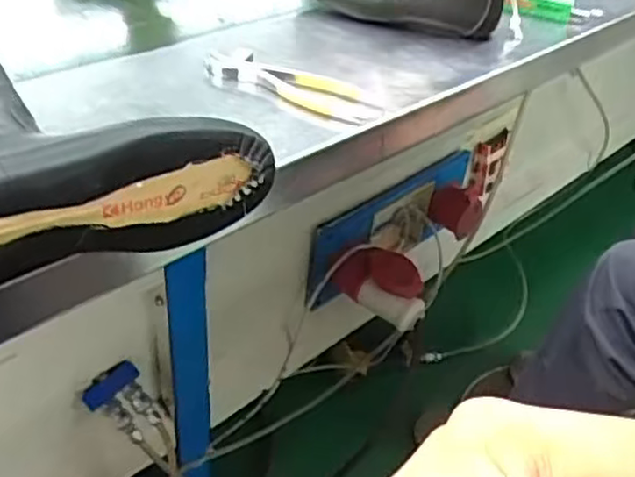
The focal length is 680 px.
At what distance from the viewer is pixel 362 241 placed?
0.97 m

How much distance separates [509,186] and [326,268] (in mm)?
531

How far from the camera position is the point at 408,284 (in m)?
0.92

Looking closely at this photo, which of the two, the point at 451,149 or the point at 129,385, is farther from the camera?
the point at 451,149

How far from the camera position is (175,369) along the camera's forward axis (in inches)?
34.05

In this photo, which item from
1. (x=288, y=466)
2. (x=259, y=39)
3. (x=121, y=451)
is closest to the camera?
(x=259, y=39)

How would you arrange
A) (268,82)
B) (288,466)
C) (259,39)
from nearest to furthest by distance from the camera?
(268,82), (259,39), (288,466)

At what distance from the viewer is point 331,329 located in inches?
41.16

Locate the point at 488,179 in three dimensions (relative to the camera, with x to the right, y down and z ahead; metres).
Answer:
(0.306, -0.106, 1.216)

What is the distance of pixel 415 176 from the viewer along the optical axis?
41.44 inches

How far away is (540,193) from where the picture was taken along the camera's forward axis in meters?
1.46

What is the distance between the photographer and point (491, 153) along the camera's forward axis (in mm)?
1198

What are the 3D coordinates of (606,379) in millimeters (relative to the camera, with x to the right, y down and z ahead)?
(383, 186, 901)

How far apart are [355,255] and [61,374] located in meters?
0.40

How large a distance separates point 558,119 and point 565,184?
21.0cm

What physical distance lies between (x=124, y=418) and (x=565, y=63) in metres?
0.69

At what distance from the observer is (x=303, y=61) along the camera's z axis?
791 millimetres

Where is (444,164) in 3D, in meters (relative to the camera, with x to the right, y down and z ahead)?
(0.202, -0.118, 1.084)

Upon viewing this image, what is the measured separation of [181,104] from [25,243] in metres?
0.27

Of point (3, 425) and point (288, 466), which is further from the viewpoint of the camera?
point (288, 466)

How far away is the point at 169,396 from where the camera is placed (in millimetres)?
880

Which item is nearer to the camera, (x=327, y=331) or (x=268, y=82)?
(x=268, y=82)

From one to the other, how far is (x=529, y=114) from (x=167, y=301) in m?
0.77
